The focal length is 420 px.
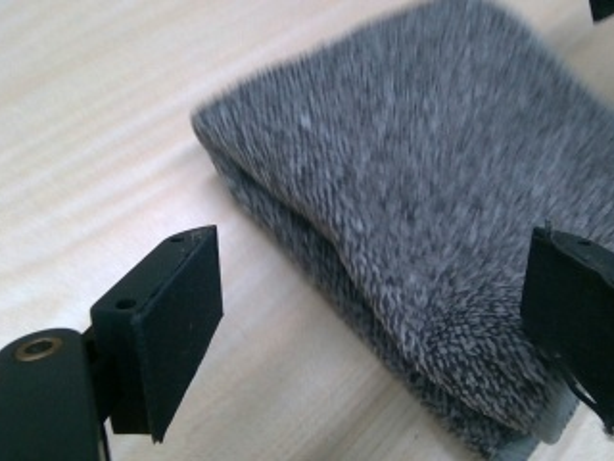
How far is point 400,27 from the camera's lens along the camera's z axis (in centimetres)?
16.4

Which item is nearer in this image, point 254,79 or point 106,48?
point 254,79

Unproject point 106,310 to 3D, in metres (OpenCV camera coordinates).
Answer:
(-0.030, 0.012, 0.064)

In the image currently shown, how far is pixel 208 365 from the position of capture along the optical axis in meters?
0.127

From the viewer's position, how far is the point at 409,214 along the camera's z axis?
12.6 centimetres

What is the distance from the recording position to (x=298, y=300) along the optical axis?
5.45 inches

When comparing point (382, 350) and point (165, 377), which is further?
point (382, 350)

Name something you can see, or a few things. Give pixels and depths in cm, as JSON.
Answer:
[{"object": "towel", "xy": [428, 183], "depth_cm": 13.6}]

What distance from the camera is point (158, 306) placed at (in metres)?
0.069

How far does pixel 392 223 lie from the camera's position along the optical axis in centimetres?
13.0

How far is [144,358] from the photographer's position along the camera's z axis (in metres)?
0.066

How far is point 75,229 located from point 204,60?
0.305ft

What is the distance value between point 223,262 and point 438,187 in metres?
0.076

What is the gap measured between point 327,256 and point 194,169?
0.063 meters

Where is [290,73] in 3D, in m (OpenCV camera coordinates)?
(-0.006, -0.057, 0.153)

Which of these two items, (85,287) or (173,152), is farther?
(173,152)

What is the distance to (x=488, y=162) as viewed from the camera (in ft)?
0.475

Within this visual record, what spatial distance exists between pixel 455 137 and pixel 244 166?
77 millimetres
